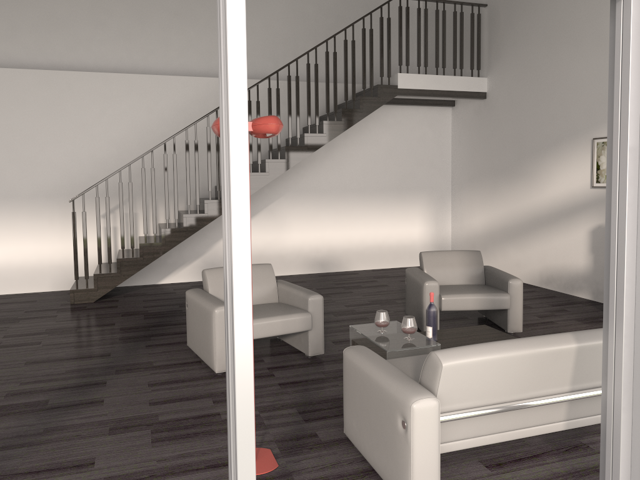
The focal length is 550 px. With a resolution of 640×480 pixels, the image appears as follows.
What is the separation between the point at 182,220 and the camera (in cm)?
721

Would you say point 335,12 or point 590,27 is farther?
point 335,12

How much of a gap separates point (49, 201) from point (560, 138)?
268 inches

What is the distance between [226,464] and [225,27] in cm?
226

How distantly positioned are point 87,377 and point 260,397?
143 cm

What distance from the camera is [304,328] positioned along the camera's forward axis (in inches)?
174

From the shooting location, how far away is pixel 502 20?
8.03 m

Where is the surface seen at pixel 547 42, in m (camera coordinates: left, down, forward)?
(-2.95, -2.28, 7.19)

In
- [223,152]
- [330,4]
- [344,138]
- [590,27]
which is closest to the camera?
[223,152]

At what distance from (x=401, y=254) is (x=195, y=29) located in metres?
5.00

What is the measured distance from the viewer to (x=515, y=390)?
259cm

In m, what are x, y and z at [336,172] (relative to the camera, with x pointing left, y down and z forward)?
(-0.26, -0.74, 8.82)

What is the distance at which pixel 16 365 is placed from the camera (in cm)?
452

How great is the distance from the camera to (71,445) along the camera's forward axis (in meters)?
3.12

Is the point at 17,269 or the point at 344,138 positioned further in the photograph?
the point at 344,138

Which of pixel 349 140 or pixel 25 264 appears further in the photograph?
pixel 349 140

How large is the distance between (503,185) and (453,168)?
4.56 feet

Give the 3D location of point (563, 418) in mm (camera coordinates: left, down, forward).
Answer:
(-1219, 1001, 2774)

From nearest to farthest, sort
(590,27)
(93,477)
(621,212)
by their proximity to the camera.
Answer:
1. (621,212)
2. (93,477)
3. (590,27)

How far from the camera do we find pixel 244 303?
161 cm

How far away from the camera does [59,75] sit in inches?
295

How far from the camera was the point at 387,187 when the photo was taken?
912 cm

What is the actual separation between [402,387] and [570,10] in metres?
6.06
